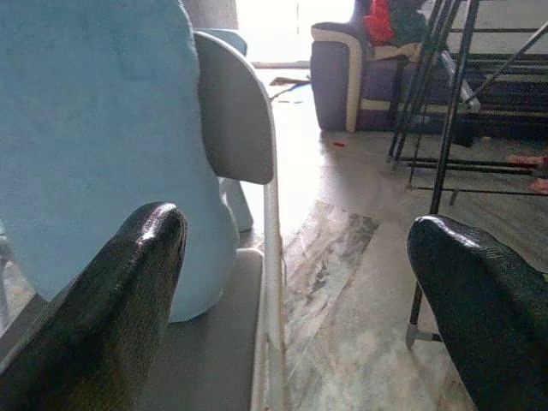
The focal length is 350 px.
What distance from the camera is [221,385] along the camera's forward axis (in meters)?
0.392

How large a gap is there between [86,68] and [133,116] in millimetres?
59

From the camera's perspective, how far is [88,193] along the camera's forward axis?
361mm

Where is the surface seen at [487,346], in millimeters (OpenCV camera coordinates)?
(42, 28, 68)

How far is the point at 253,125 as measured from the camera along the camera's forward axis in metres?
0.405

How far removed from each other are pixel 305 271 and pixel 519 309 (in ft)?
3.189

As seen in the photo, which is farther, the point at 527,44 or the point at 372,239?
the point at 372,239

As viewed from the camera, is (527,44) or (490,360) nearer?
(490,360)

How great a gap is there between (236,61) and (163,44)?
0.295 ft

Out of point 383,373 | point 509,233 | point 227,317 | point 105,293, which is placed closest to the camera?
point 105,293

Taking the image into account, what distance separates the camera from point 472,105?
2.173 ft

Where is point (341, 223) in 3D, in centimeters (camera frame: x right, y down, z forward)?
(21.8, 6.6, 117.3)

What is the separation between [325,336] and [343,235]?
0.369 m

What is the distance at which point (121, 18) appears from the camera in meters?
0.317

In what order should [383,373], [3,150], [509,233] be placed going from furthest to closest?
[509,233], [383,373], [3,150]

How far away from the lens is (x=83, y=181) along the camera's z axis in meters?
0.358

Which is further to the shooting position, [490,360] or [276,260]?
[276,260]

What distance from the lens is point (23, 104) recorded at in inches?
13.25

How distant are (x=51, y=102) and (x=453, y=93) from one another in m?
0.659

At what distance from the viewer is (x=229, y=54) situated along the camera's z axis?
15.64 inches

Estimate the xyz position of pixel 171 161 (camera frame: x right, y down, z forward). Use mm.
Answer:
(-108, -44, 359)

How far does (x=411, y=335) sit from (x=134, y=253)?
0.867 meters

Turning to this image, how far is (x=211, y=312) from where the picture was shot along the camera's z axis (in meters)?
0.469
